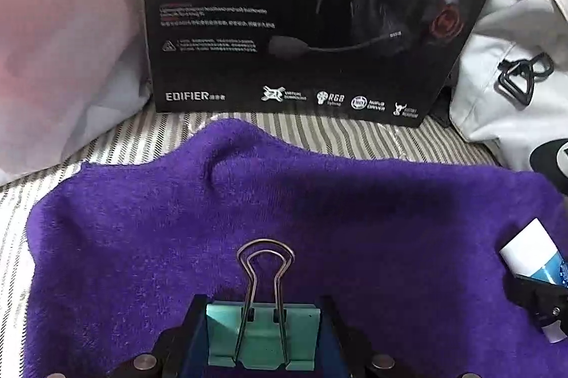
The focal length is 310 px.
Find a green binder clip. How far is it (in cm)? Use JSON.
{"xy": [257, 335], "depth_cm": 10.6}
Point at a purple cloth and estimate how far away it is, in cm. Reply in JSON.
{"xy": [402, 241], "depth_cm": 15.9}
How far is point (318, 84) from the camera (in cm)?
19.0
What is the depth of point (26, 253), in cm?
13.8
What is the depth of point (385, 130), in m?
0.221
